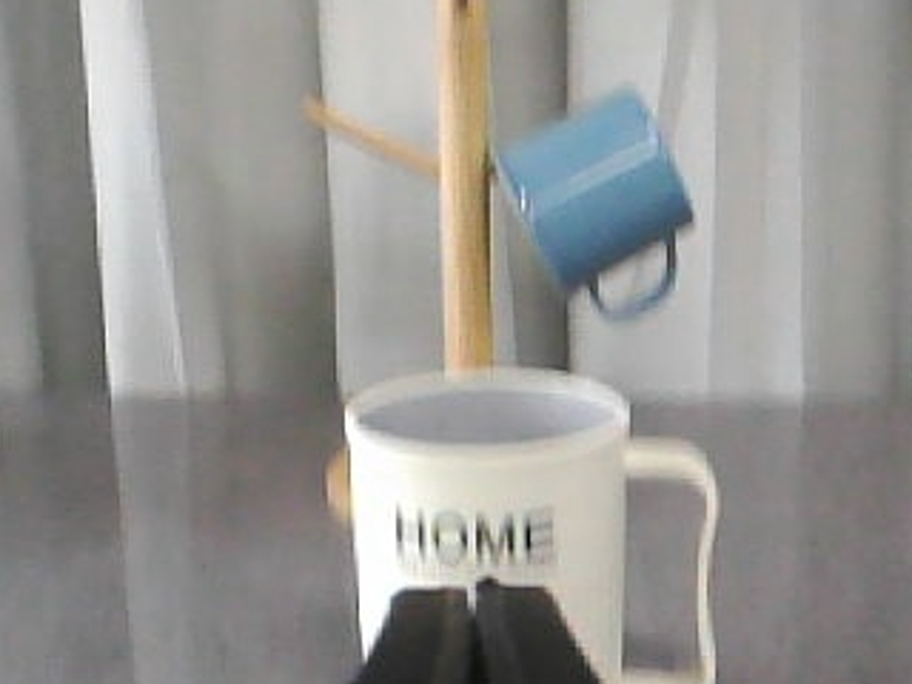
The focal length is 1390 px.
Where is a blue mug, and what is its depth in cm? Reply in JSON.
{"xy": [594, 183], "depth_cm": 57.0}
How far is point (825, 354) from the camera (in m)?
0.743
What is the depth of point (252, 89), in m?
0.776
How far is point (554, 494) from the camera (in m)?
0.366
